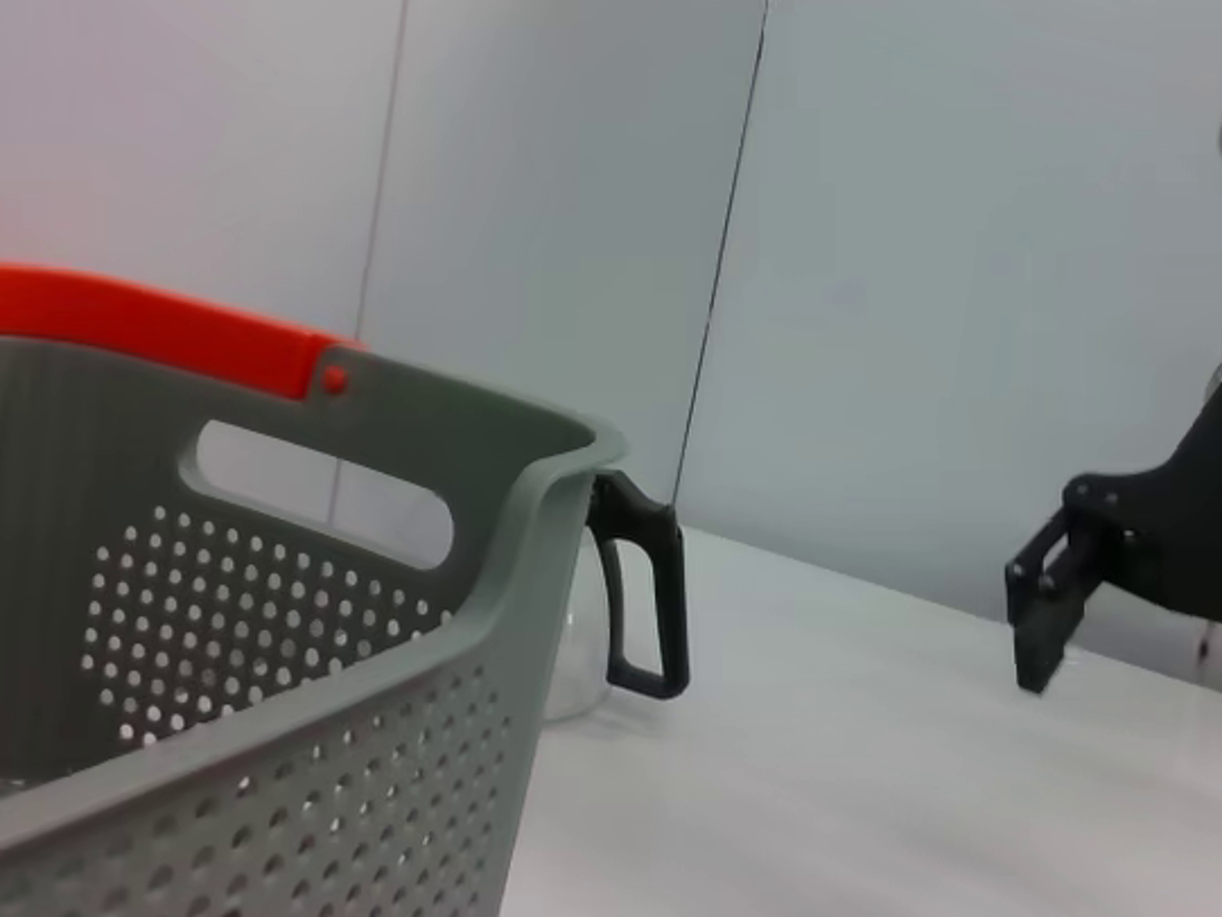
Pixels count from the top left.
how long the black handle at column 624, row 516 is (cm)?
~10.8 cm.
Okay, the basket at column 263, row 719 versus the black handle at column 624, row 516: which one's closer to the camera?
The basket.
